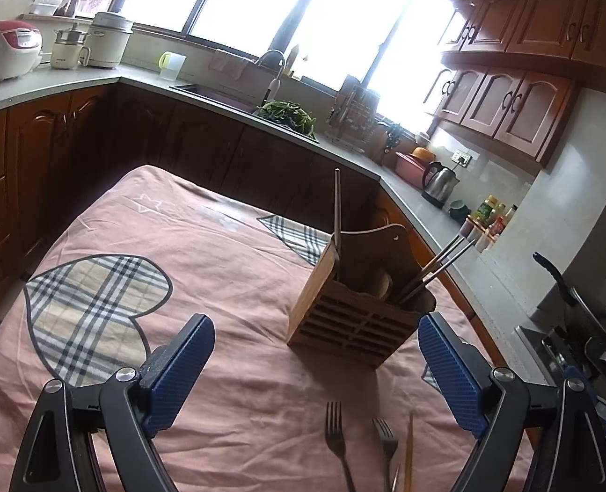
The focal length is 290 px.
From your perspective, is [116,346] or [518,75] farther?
[518,75]

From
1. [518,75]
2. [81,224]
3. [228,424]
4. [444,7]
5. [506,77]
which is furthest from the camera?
[444,7]

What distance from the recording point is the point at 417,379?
392mm

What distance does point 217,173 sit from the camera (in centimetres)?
132.9

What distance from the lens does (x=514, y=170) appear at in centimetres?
115.6

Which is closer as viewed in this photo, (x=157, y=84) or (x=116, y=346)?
(x=116, y=346)

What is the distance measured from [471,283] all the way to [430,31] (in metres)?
1.98

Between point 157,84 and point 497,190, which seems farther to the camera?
point 497,190

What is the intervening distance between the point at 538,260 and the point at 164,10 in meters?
2.46

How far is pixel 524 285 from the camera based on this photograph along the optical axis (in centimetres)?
77.7

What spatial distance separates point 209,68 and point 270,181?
89.6cm

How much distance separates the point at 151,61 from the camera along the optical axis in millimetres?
1402

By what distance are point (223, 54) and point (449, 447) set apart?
6.490 feet

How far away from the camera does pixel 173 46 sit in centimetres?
137.7

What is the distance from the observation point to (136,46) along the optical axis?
1330 millimetres

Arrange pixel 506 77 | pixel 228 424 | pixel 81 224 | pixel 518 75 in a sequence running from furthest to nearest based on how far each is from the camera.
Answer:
1. pixel 506 77
2. pixel 518 75
3. pixel 81 224
4. pixel 228 424

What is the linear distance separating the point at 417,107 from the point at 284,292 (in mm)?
1858

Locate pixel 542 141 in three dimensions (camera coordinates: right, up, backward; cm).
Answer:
(89.9, 38.6, -75.7)

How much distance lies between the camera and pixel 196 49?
4.623 ft

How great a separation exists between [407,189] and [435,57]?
1.04 meters

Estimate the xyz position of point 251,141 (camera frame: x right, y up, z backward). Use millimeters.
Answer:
(-238, 479, -1257)

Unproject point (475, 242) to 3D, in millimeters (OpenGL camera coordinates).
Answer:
(757, 10, -1110)

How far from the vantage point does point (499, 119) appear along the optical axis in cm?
100.0
